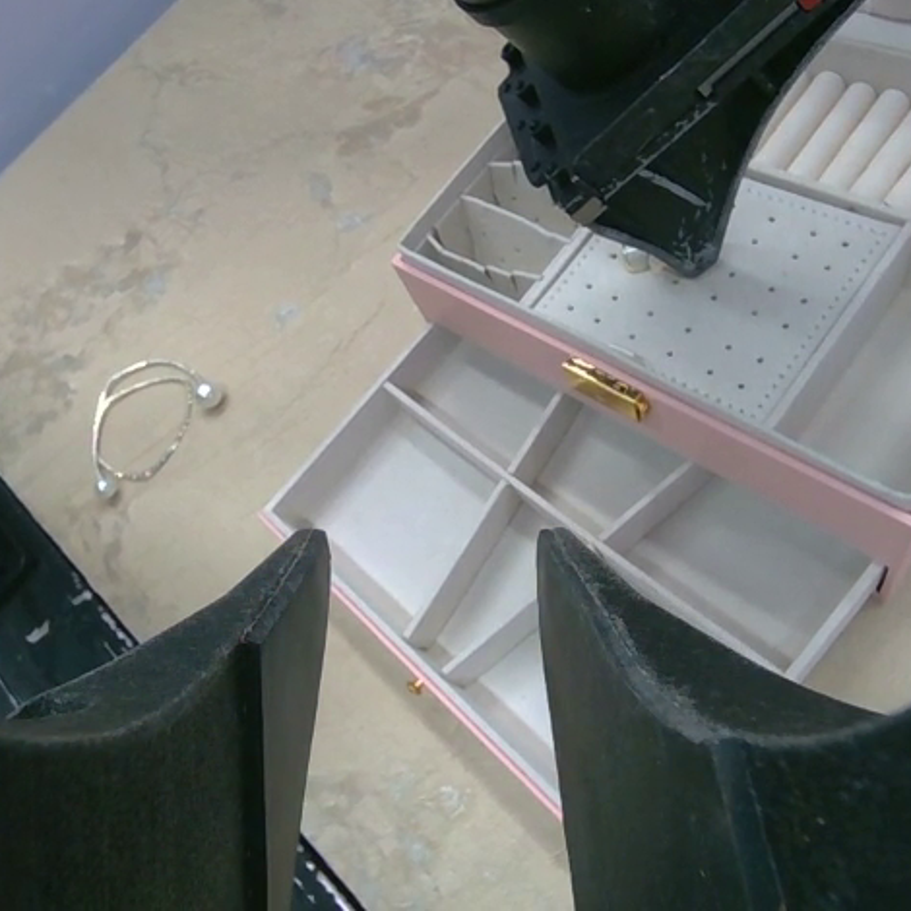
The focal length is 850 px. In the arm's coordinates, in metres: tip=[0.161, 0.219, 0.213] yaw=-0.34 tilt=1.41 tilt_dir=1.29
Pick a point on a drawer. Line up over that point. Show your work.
Drawer: at (473, 460)
Spot straight below the gripper: (614, 748)
Error right in the picture ≈ -0.046 m
Error up in the picture ≈ 0.121 m
Picture right, in the arm's axes = (cos(yaw), sin(yaw)) = (cos(-0.34), sin(-0.34)) = (0.943, -0.333)
Picture up, in the arm's axes = (-sin(yaw), cos(yaw)) = (0.333, 0.943)
Move = error right × picture right + error up × picture up = -0.046 × (0.943, -0.333) + 0.121 × (0.333, 0.943) = (-0.003, 0.129) m
New position = tip + move = (0.161, 0.219) + (-0.003, 0.129) = (0.158, 0.348) m
Length of the move = √((-0.003)² + 0.129²) = 0.129 m
Already lined up (within 0.02 m)? 0.129 ≥ 0.02, so no
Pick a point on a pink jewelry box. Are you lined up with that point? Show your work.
Pink jewelry box: at (735, 417)
Spot straight below the gripper: (614, 748)
Error right in the picture ≈ 0.061 m
Error up in the picture ≈ 0.088 m
Picture right, in the arm's axes = (cos(yaw), sin(yaw)) = (cos(-0.34), sin(-0.34)) = (0.943, -0.333)
Picture up, in the arm's axes = (-sin(yaw), cos(yaw)) = (0.333, 0.943)
Move = error right × picture right + error up × picture up = 0.061 × (0.943, -0.333) + 0.088 × (0.333, 0.943) = (0.087, 0.063) m
New position = tip + move = (0.161, 0.219) + (0.087, 0.063) = (0.248, 0.282) m
Length of the move = √(0.087² + 0.063²) = 0.107 m
Lined up (within 0.02 m)? 0.107 ≥ 0.02, so no
